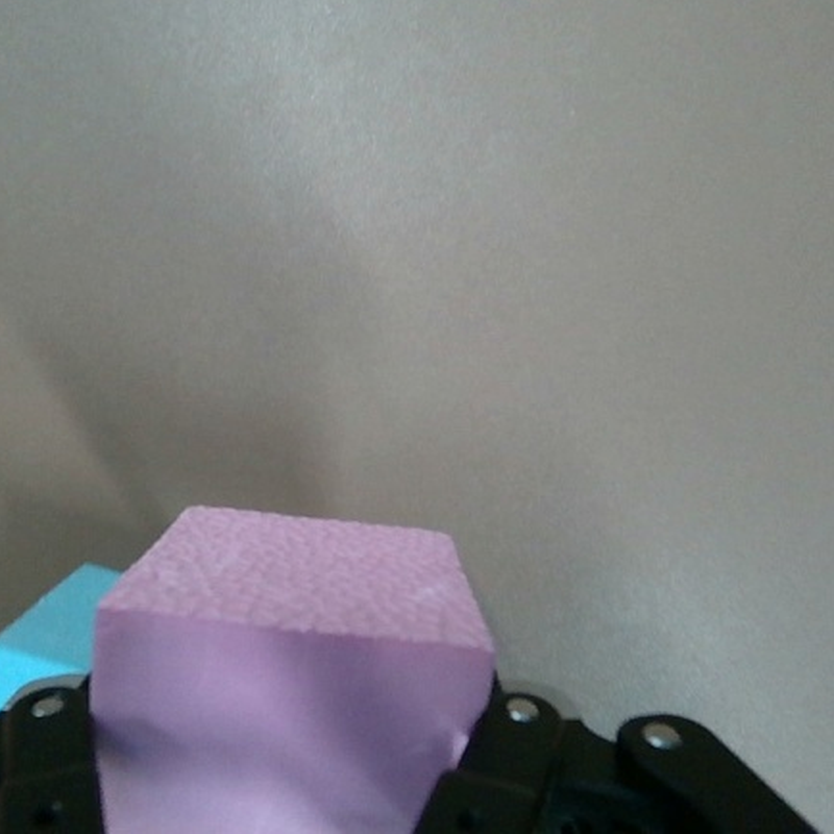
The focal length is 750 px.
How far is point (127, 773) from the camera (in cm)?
11.0
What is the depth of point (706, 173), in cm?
22.9
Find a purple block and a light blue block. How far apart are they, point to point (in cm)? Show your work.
Purple block: pixel (293, 665), depth ≈ 10.7 cm
Light blue block: pixel (49, 642), depth ≈ 19.8 cm
Offset in the image plane ≈ 7.8 cm
Depth offset = 19.8 - 10.7 = 9.1 cm
Total distance = √(offset in the image plane² + depth offset²) = √(7.8² + 9.1²) = 12.0 cm
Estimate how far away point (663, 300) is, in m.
0.23
